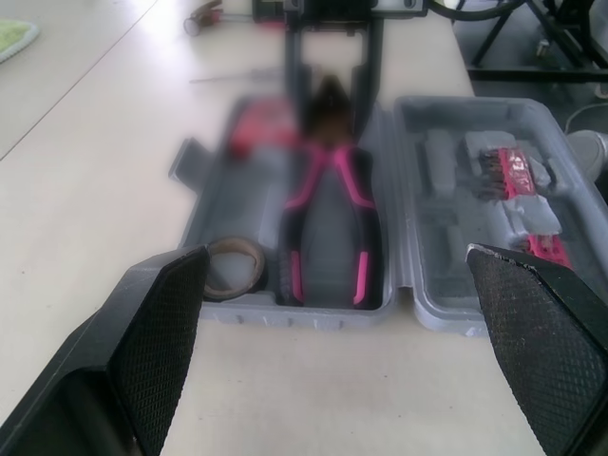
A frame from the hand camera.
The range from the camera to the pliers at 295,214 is 212 mm.
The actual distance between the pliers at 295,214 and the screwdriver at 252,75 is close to 210 mm.
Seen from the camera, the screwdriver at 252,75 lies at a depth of 362 mm.
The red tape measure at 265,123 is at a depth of 284 mm.
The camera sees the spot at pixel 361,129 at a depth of 230 mm.
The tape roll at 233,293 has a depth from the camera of 194 mm.
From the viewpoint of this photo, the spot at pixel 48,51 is 421 mm away.
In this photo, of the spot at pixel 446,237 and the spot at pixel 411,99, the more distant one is the spot at pixel 411,99.
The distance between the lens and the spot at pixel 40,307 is 208 mm.
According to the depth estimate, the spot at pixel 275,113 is 291 mm from the camera.
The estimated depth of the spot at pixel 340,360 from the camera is 185 mm.
